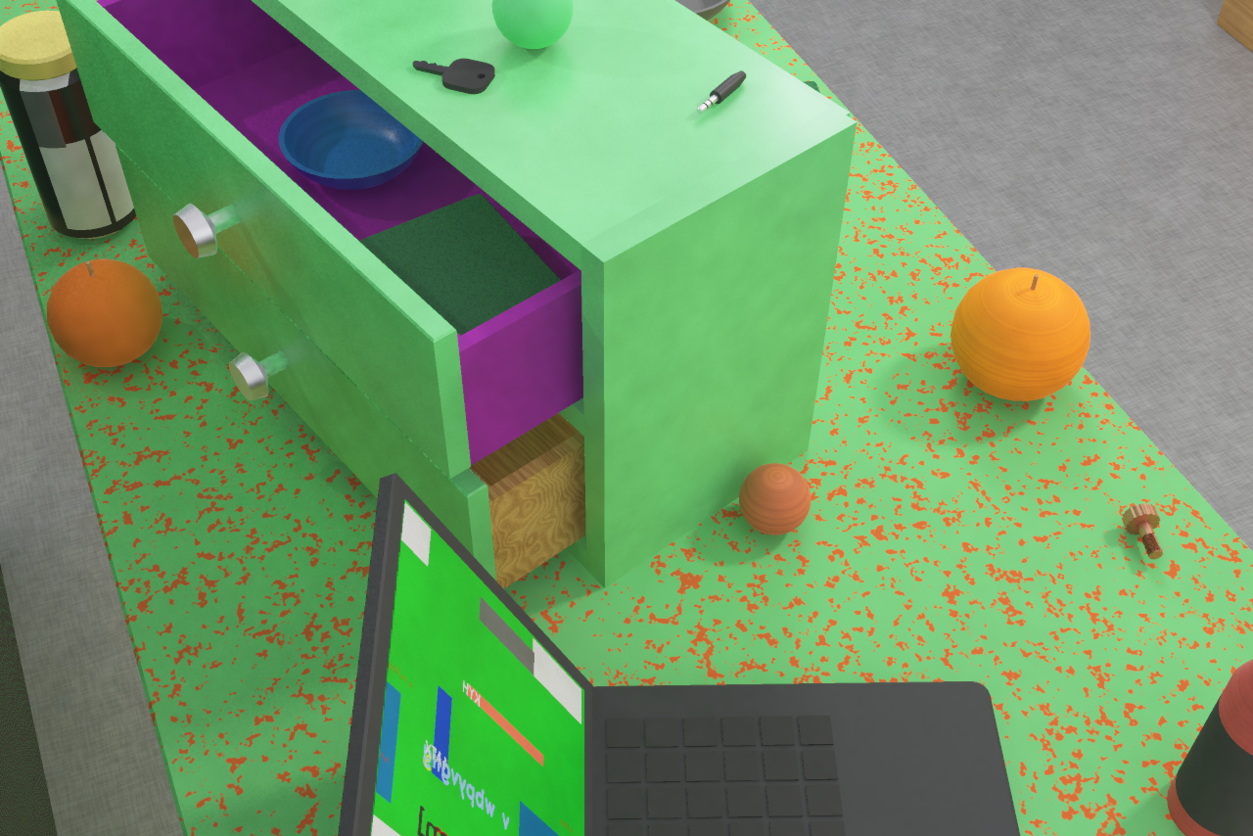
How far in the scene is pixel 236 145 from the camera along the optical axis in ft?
2.354

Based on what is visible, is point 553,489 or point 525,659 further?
point 553,489

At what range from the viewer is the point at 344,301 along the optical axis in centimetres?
69.1

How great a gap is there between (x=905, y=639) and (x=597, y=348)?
245mm

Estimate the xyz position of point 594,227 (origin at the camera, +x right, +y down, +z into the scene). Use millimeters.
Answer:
(-14, -83, 652)

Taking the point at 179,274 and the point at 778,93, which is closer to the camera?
the point at 778,93

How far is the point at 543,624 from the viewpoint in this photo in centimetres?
79.3

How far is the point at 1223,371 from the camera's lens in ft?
7.020

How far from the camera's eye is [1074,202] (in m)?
2.393

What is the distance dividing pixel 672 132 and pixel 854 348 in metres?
0.281

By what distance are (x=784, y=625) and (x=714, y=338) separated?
167mm

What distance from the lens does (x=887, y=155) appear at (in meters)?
1.068

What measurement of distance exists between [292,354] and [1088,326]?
0.457 metres

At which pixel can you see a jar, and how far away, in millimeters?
(61, 130), 927 millimeters

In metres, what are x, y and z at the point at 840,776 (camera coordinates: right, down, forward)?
(0.103, 0.173, 0.721)

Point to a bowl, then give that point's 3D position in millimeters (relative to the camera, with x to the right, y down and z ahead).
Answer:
[347,141], at (-161, -159, 858)

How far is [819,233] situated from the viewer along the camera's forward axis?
0.741 metres

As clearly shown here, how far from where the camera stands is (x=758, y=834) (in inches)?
27.51

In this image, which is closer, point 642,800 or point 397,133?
point 642,800
